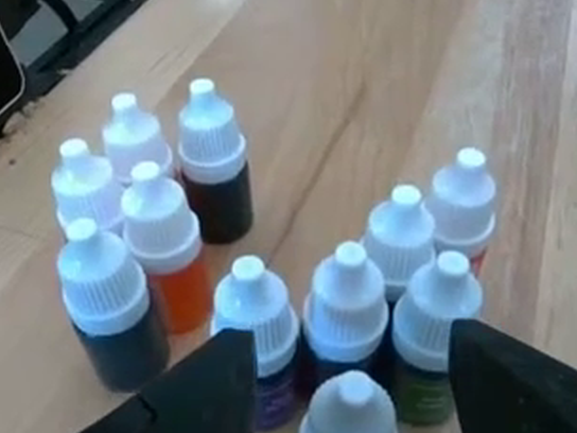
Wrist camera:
Judging from the image, how far is the spot at (154, 133) from the spot at (157, 256)?
1: 4.8 cm
2: 3.3 cm
2
What's the distance from my viewpoint to the spot at (154, 133)?
1: 27.3 cm
2: 15.3 cm
3: 48.9 cm
4: 8.5 cm
2
Depth check: which is nearer the camera, the spot at (209, 19) or the spot at (279, 246)?
1: the spot at (209, 19)
2: the spot at (279, 246)
2
what depth is the spot at (400, 426) at
1: 13.9 cm
2: 20.7 cm
1
How far is the spot at (434, 138) from me, looking through this camera?
1: 40.8 cm
2: 79.1 cm
3: 21.0 cm
3
